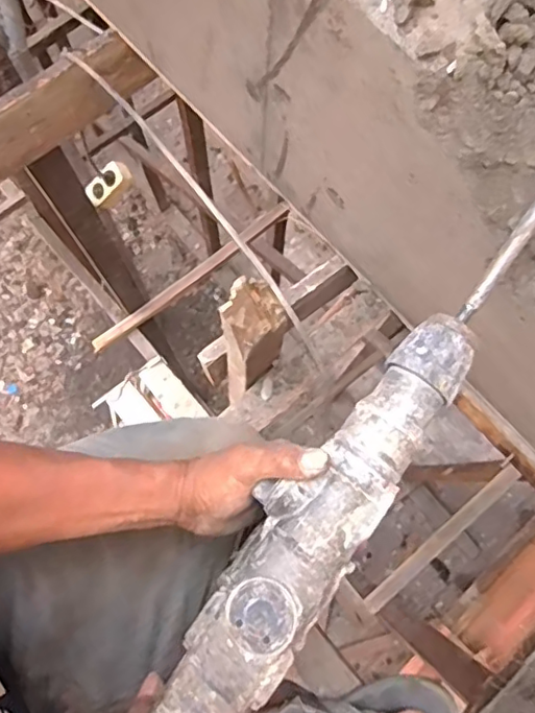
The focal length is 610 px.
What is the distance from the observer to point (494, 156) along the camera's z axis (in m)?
0.481

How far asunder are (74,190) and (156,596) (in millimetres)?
943

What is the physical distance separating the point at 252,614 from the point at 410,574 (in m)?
1.519

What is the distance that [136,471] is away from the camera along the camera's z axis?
0.461 meters

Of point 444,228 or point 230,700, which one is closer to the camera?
point 230,700

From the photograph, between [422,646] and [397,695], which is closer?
[397,695]

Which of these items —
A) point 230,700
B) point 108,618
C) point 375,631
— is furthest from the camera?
point 375,631

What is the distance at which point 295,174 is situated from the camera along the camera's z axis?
2.493 feet

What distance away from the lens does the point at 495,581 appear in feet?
6.118

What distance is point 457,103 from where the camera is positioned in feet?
1.538

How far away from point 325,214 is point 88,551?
487 mm

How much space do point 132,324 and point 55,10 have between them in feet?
4.171

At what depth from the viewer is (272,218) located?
2041 mm

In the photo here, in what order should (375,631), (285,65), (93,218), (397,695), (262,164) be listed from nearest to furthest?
(285,65)
(397,695)
(262,164)
(93,218)
(375,631)

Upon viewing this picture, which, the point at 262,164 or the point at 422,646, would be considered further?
the point at 422,646

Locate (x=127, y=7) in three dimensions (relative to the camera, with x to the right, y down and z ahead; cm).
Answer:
(-20.2, -50.3, 83.9)

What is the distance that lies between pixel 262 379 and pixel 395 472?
0.379 meters

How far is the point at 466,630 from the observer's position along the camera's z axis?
5.986 feet

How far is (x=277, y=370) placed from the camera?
812 millimetres

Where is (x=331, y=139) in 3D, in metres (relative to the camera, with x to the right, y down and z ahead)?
(0.068, -0.234, 0.641)

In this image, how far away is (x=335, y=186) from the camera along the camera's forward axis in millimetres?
696

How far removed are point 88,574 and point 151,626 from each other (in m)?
0.069

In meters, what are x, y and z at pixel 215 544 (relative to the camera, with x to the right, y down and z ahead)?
(-0.050, 0.178, 0.608)
